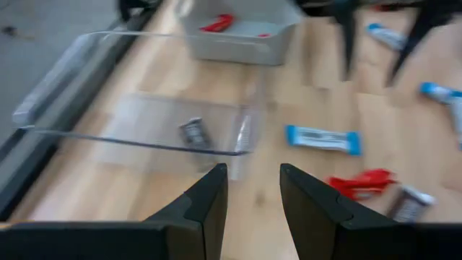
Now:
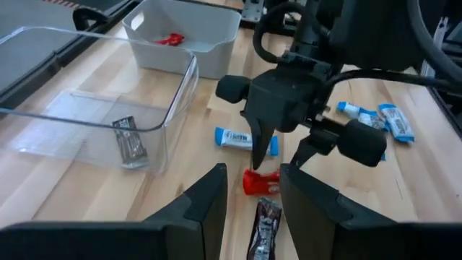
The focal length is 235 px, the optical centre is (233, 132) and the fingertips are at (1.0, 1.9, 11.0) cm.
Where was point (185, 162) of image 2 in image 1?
[258, 166]
